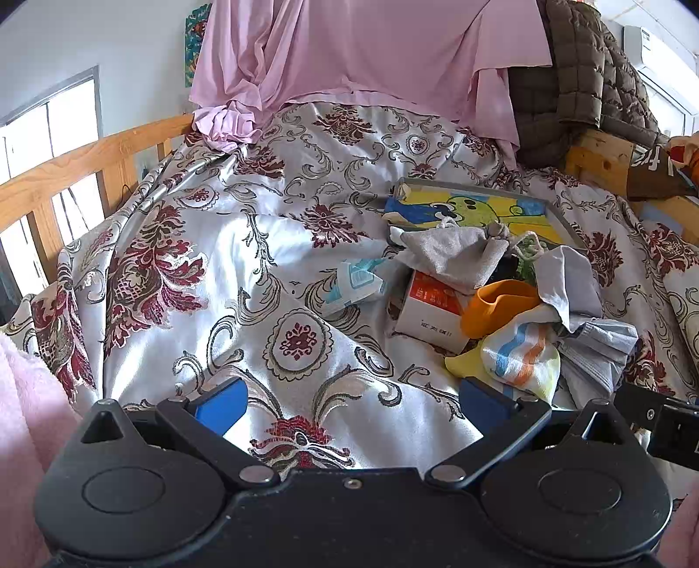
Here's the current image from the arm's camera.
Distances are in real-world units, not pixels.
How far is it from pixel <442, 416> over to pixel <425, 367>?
distance from pixel <442, 416> to pixel <425, 367> is roughly 0.06 metres
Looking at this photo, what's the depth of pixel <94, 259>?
Pixel <94, 259> is at a depth of 0.27 metres.
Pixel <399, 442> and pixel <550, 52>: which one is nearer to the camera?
Of pixel <399, 442> and pixel <550, 52>, the shallower in depth is pixel <399, 442>.
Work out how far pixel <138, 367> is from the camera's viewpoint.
Measured from the camera, pixel <138, 367> is 0.22 metres away.
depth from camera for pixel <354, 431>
The estimated depth of pixel <354, 431> from the camera is 0.22 metres.
